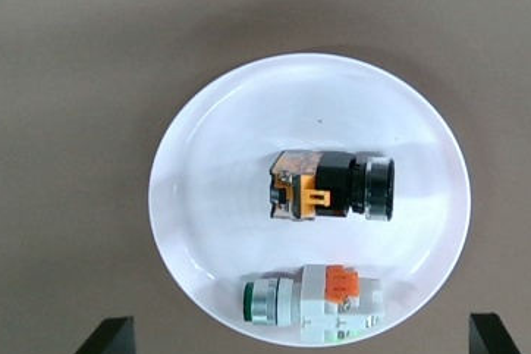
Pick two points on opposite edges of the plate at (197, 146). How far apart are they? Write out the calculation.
Physical span ≈ 18.6 cm
Edges: (148, 200), (471, 200)
Span in the image = 471 - 148 = 323 px
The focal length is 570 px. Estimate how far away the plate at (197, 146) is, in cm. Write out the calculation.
Depth = focal length × physical span / span in the image = 570 × 18.6 / 323 = 32.8 cm
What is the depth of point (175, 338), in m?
0.37
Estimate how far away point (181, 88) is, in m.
0.32
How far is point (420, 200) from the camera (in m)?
0.34
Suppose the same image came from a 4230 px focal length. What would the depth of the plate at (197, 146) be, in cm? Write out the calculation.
Depth = focal length × physical span / span in the image = 4230 × 18.6 / 323 = 243.6 cm
